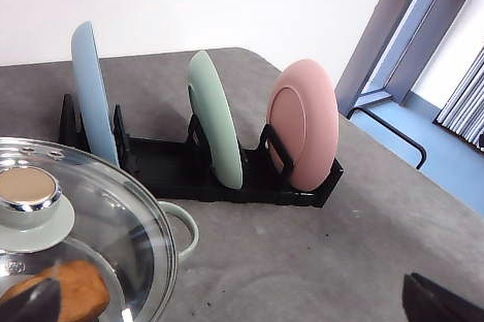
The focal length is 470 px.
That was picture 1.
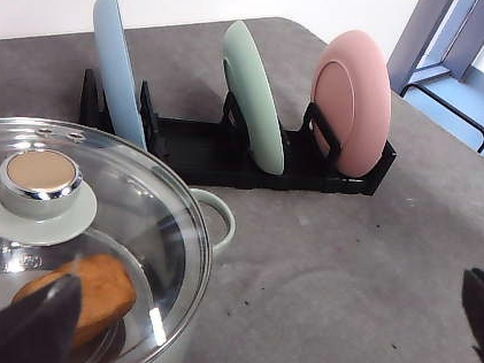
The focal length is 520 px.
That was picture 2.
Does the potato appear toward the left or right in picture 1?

left

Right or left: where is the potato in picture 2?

left

